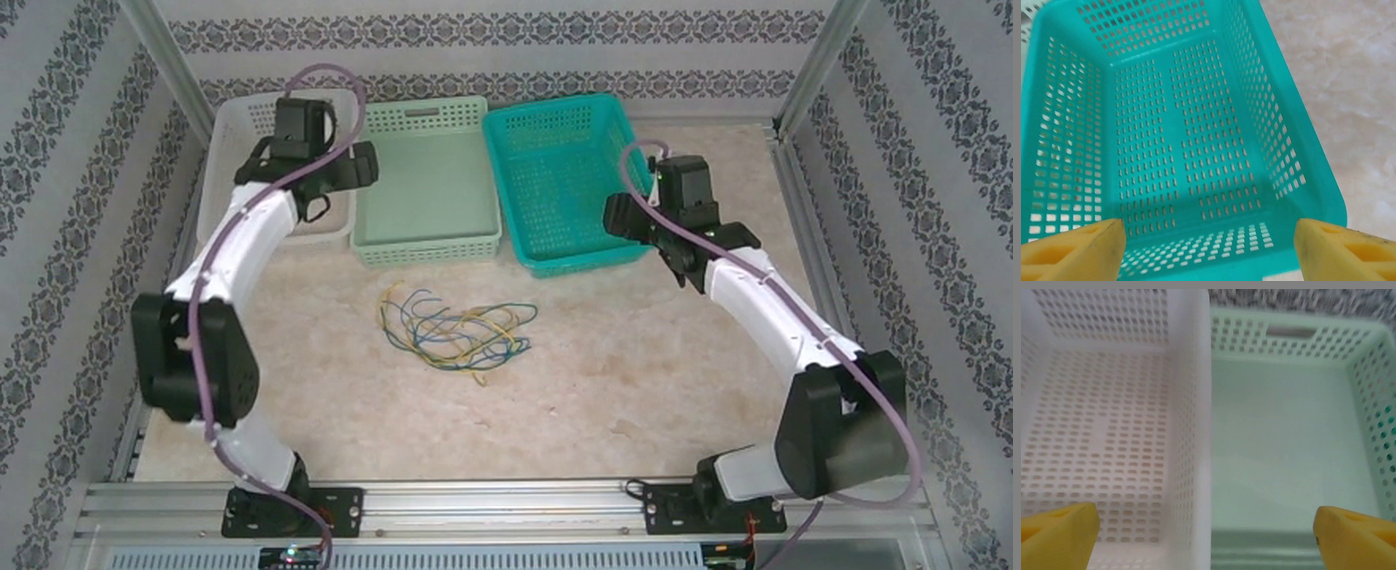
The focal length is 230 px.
<question>Tell me how far into the scene the teal basket located at (1308,175) sits, measured from the camera.
[a] 58.2 cm
[b] 30.4 cm
[c] 15.9 cm</question>
<answer>c</answer>
<question>Does reaching the teal basket located at (1308,175) mean moving the hand left or right?
[a] right
[b] left</question>
<answer>a</answer>
